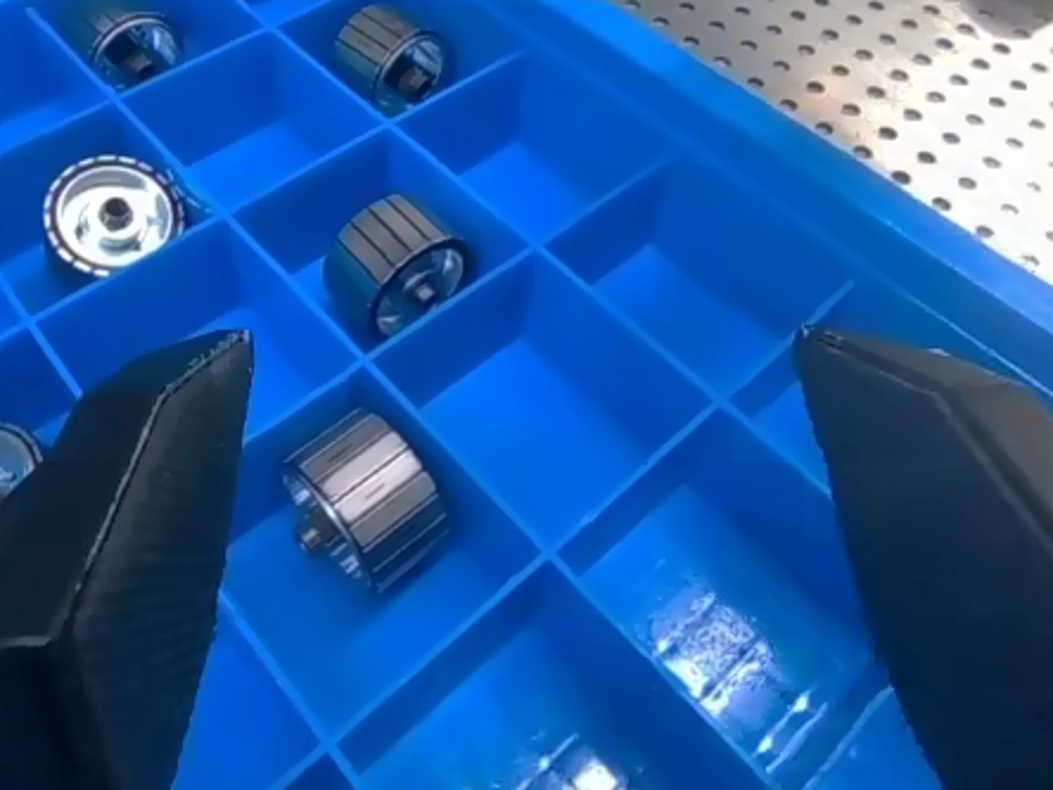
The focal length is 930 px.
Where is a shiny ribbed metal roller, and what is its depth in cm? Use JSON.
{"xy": [364, 497], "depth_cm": 18.2}
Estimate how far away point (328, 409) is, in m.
0.198
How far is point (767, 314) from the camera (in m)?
0.239
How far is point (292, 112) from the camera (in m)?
0.280
